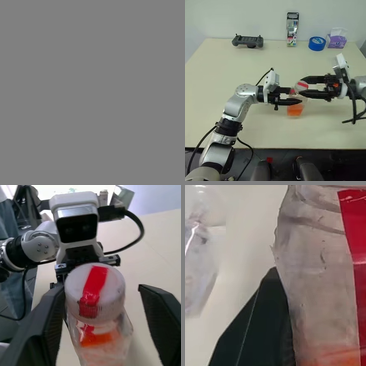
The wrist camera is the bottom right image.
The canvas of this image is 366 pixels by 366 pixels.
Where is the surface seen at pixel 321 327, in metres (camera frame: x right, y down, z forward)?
(0.009, 0.010, 0.065)

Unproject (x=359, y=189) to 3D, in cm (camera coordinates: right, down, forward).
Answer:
(1.5, -1.5, 5.7)

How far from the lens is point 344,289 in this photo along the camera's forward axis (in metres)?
0.059

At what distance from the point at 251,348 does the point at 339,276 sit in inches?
0.82

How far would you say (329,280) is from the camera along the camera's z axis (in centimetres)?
6.0

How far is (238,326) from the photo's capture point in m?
0.068

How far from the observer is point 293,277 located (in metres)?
0.066

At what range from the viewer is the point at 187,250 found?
308 mm

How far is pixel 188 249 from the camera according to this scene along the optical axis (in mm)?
310

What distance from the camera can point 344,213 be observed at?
0.195 ft

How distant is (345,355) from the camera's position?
66 millimetres

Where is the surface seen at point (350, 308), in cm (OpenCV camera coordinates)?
(1.4, 0.6, 6.0)

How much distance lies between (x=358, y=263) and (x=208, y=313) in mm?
277

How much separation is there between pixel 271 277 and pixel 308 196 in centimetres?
2.3

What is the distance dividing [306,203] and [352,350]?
0.099 ft

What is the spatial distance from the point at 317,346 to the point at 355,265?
0.80 inches

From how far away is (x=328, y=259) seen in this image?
5.9cm
